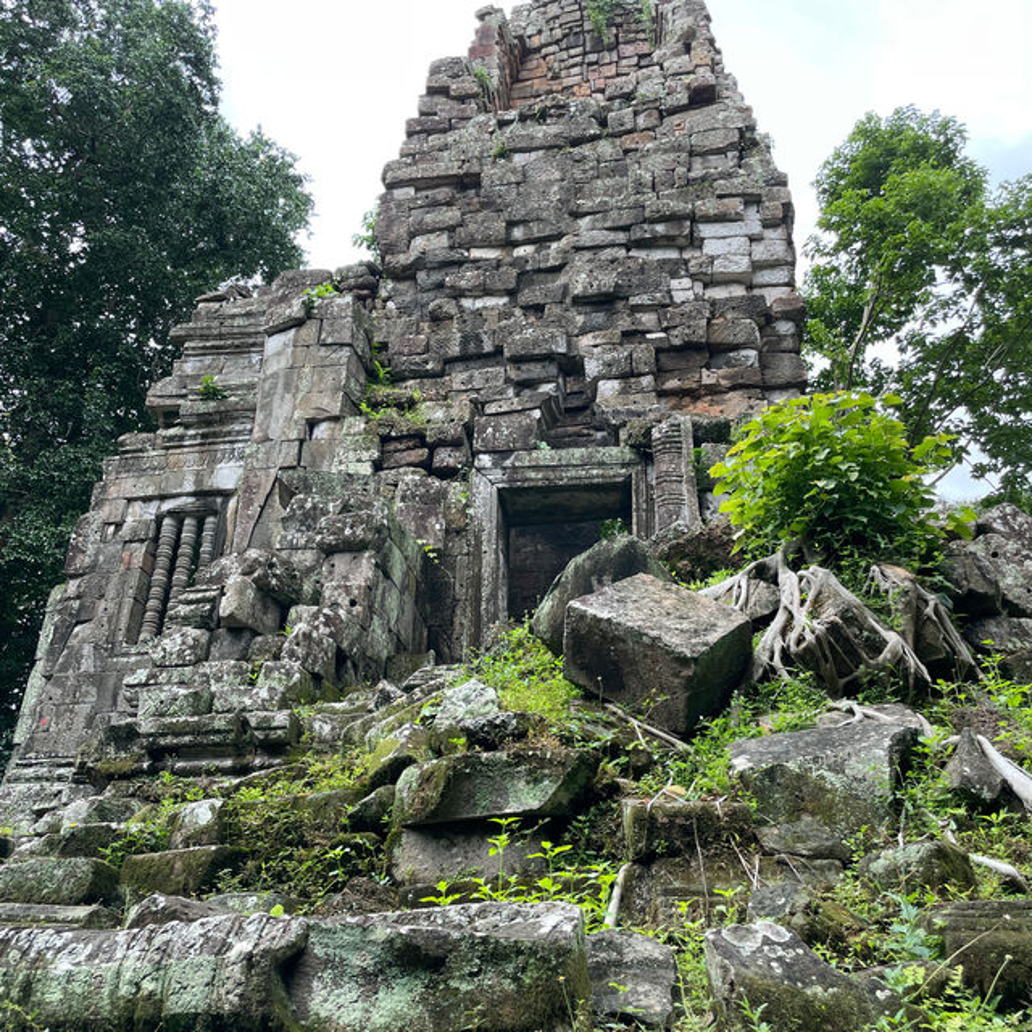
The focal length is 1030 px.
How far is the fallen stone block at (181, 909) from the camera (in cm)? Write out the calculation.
Opposite edges: (124, 925), (226, 912)
Physical size ≈ 30.2 cm
Size in the image = √((226 - 124)² + (925 - 912)²) = 103 px
Distance = focal length × physical size / size in the image = 1030 × 30.2 / 103 = 302.0 cm
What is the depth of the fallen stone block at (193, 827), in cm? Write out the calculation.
Opposite edges: (173, 823), (222, 823)
Physical size ≈ 21.0 cm
Size in the image = 222 - 173 = 49 px
Distance = focal length × physical size / size in the image = 1030 × 21.0 / 49 = 441.4 cm
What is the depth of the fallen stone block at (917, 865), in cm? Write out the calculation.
Opposite edges: (858, 868), (973, 868)
Physical size ≈ 32.3 cm
Size in the image = 973 - 858 = 115 px
Distance = focal length × physical size / size in the image = 1030 × 32.3 / 115 = 289.3 cm
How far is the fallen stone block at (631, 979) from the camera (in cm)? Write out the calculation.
Opposite edges: (631, 932), (631, 1020)
Physical size ≈ 21.7 cm
Size in the image = 1020 - 932 = 88 px
Distance = focal length × physical size / size in the image = 1030 × 21.7 / 88 = 254.0 cm
